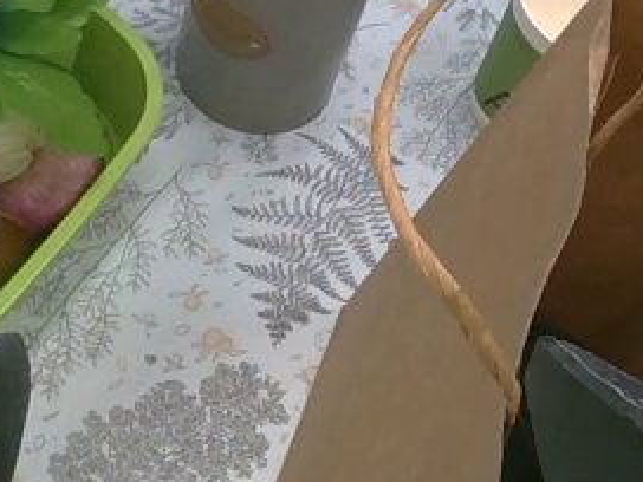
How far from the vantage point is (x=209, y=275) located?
0.535m

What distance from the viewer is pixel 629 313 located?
44.5 cm

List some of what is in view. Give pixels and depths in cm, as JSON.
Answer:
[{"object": "straw holder", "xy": [261, 27], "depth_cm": 50.2}]

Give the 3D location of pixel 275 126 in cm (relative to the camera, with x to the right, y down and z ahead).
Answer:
(-2.9, -7.2, 58.3)

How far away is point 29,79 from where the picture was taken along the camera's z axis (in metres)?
0.437

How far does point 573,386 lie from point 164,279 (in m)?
0.415

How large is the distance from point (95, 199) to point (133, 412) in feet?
0.385

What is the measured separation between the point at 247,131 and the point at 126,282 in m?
0.129

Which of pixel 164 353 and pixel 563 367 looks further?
pixel 164 353

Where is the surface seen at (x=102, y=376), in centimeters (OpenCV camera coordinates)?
(-11.7, 7.3, 49.1)

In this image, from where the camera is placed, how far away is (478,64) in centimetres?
66.1

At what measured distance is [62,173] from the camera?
0.467 m

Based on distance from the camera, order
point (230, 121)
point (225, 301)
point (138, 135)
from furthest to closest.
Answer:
point (230, 121)
point (225, 301)
point (138, 135)

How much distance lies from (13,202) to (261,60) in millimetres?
160

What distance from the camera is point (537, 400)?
0.484 feet

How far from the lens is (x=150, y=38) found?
60.1 centimetres

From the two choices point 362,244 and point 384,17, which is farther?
point 384,17

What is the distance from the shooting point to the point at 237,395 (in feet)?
1.658
